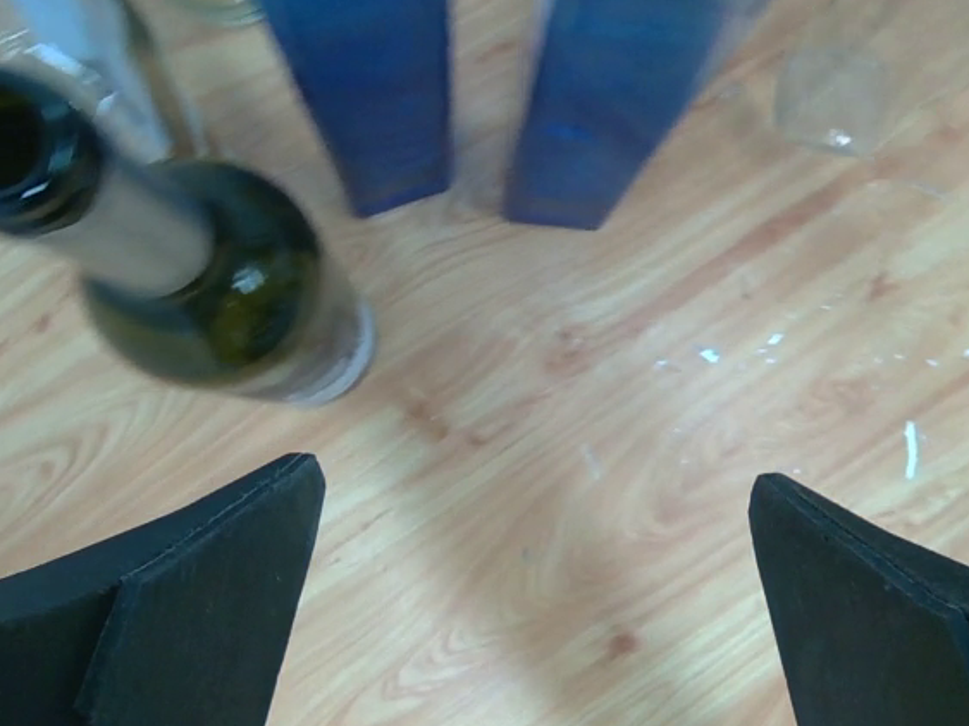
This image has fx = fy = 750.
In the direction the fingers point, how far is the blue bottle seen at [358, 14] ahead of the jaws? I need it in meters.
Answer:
Around 0.152 m
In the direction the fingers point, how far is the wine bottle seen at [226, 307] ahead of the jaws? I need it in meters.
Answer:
Around 0.069 m
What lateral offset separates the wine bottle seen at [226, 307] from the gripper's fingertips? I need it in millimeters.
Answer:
89 mm to the left
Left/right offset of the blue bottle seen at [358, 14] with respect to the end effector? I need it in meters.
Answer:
0.057 m to the left
